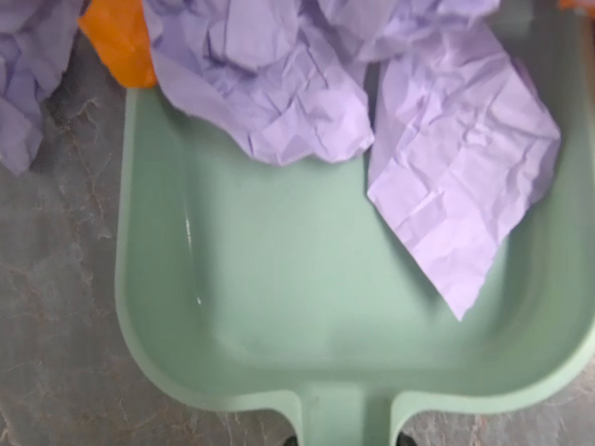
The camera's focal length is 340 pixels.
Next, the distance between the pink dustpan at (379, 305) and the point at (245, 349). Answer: This image doesn't seem to have a pink dustpan in it.
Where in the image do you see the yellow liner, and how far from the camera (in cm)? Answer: I can't find the yellow liner in this picture.
how far between the point at (592, 411) and the point at (245, 287) Answer: I get 13.0 cm.
